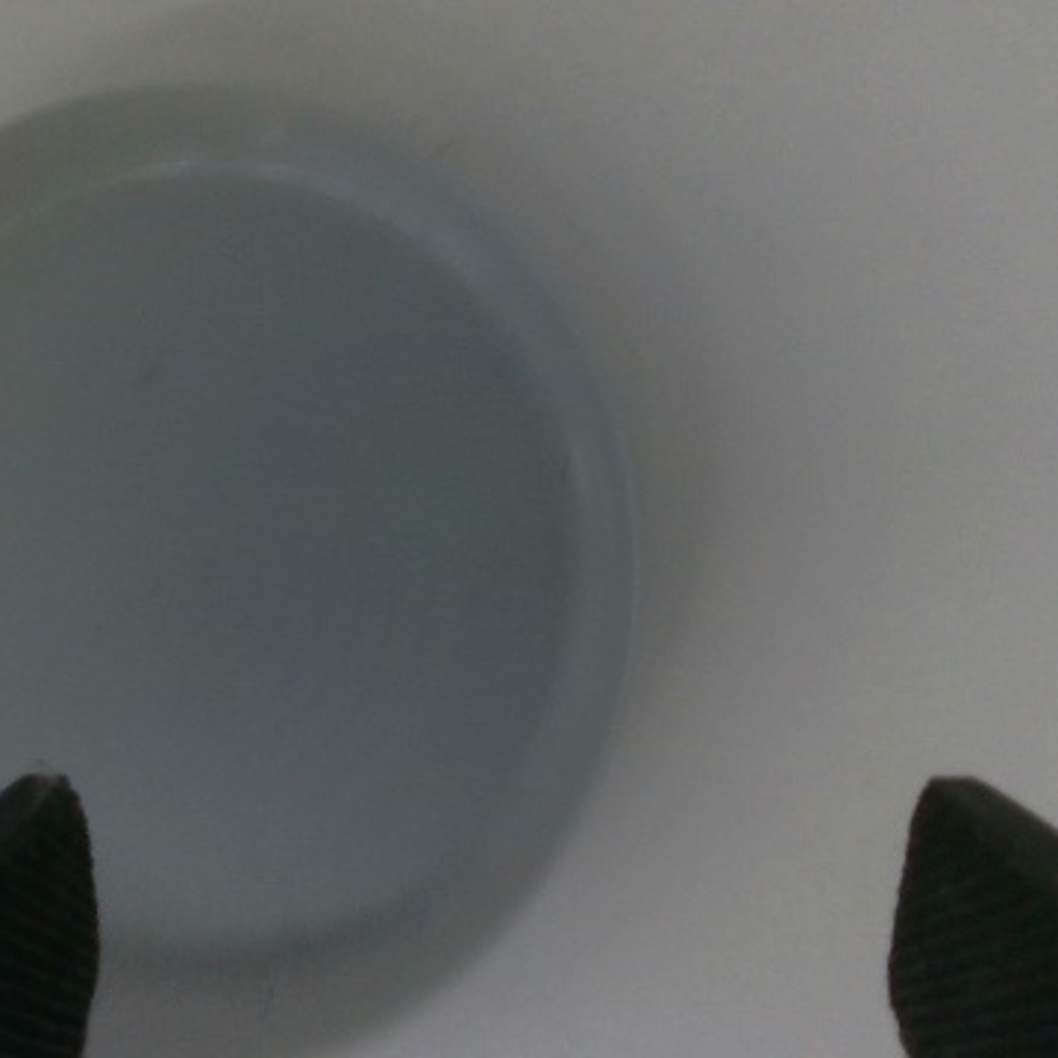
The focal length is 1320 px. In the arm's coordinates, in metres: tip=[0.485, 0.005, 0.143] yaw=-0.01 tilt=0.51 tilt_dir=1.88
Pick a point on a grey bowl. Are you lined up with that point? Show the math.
Grey bowl: at (189, 530)
Where the gripper would land: (575, 797)
Error right in the image ≈ -0.079 m
Error up in the image ≈ 0.053 m
Image right, in the arm's axes = (cos(yaw), sin(yaw)) = (cos(-0.01), sin(-0.01)) = (1.000, -0.010)
Image up, in the arm's axes = (-sin(yaw), cos(yaw)) = (0.010, 1.000)
Move = error right · image right + error up · image up = -0.079 · (1.000, -0.010) + 0.053 · (0.010, 1.000) = (-0.078, 0.054) m
Target = tip + move = (0.485, 0.005) + (-0.078, 0.054) = (0.407, 0.059) m
Length of the move = √((-0.078)² + 0.054²) = 0.095 m
Lined up (within 0.02 m)? 0.095 ≥ 0.02, so no
